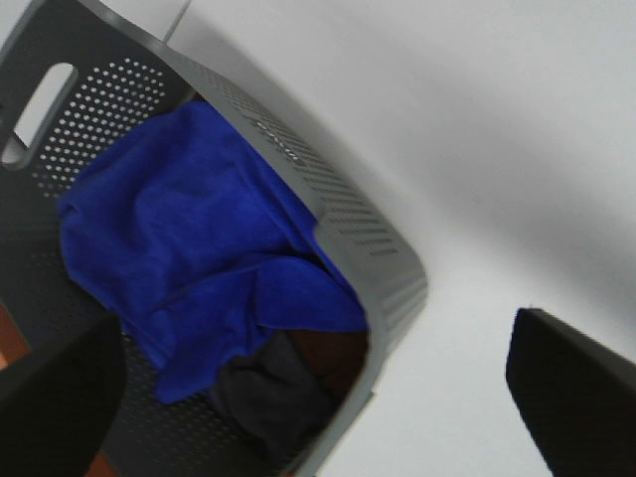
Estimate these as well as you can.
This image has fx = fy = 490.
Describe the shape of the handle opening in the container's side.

Elongated slot with rounded ends

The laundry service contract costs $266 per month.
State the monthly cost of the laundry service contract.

$266 per month

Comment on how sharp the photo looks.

The photo looks somewhat soft and slightly blurry.

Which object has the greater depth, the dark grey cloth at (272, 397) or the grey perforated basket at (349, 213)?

The dark grey cloth.

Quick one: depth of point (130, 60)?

43 cm.

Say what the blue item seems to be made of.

Soft fabric

